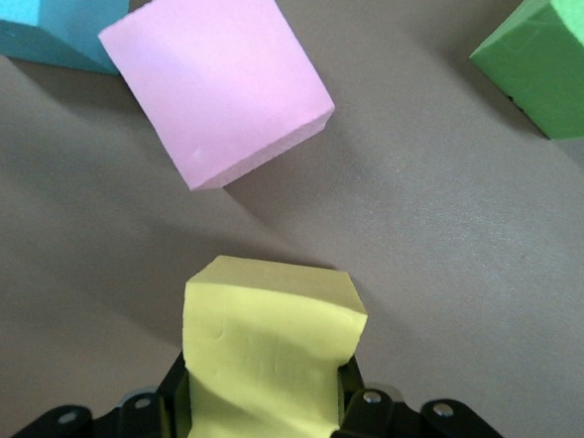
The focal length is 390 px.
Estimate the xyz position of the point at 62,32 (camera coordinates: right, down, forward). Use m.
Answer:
(-0.087, -0.071, 0.145)

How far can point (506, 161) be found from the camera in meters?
0.192

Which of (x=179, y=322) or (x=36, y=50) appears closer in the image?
(x=36, y=50)

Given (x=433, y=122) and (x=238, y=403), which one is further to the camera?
(x=433, y=122)

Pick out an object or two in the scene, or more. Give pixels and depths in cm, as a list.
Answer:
- green block (557,67): 14.8 cm
- blue block (48,23): 13.7 cm
- yellow block (272,366): 13.1 cm
- pink block (216,92): 13.3 cm

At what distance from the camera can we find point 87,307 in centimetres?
20.2

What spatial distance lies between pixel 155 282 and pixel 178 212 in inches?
1.55

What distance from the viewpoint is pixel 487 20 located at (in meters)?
0.186

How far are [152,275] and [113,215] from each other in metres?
0.037

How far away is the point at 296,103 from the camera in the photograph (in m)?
0.133

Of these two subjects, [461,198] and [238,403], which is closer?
[238,403]

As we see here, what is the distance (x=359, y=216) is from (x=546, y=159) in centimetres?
9.9

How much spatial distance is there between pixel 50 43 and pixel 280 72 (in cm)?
9.6

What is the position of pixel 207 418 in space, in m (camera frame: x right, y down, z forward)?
(-0.029, 0.070, 0.133)

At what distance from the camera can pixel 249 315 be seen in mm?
130

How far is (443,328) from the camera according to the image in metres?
0.200

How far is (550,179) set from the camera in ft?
0.631

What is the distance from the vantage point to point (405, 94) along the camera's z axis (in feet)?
0.623
